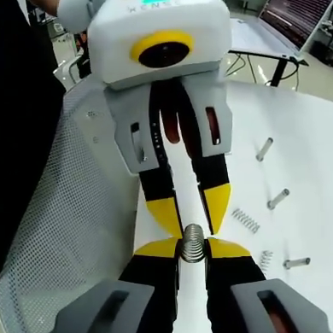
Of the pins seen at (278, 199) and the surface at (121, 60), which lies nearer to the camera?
surface at (121, 60)
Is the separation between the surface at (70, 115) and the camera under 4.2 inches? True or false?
false
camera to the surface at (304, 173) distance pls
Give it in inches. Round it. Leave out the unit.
12
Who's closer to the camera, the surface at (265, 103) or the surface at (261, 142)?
surface at (261, 142)
